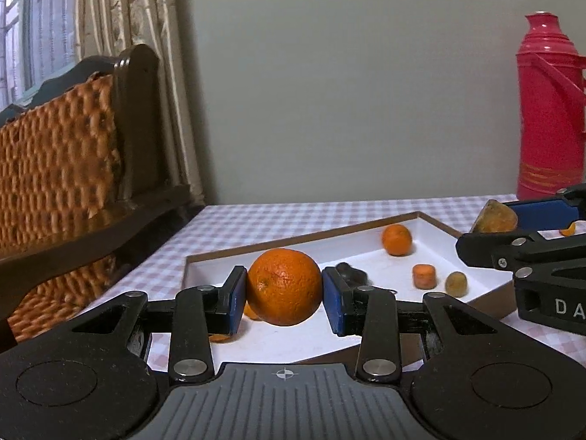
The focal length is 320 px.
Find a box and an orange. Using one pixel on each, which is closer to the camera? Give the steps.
Box: at (310, 341), depth ≈ 28.0 cm
Orange: at (284, 279), depth ≈ 13.5 cm
Comparison: 13.5 < 28.0
Answer: orange
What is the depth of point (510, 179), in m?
0.581
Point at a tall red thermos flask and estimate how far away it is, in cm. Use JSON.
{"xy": [555, 146], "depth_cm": 41.6}
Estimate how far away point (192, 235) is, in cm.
57.8
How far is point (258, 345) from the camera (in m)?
0.283
